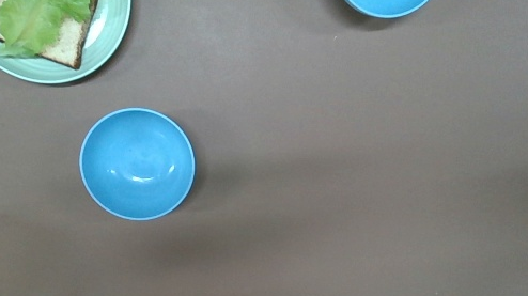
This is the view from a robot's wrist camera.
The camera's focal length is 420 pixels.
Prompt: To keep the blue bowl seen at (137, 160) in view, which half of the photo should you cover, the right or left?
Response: right

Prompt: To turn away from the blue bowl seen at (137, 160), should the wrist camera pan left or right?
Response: right

